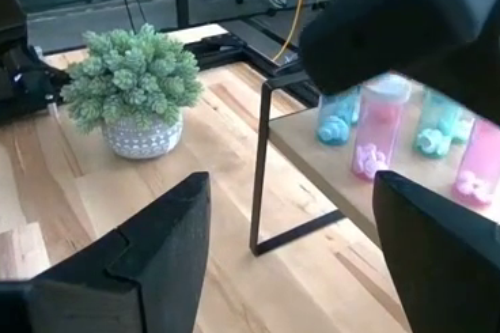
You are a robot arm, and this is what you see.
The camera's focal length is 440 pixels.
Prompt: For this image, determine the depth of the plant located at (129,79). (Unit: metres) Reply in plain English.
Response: The plant located at (129,79) is at a depth of 0.438 m.

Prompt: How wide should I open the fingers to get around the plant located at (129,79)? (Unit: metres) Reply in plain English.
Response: Side to side, the width of the plant located at (129,79) is about 0.143 m.

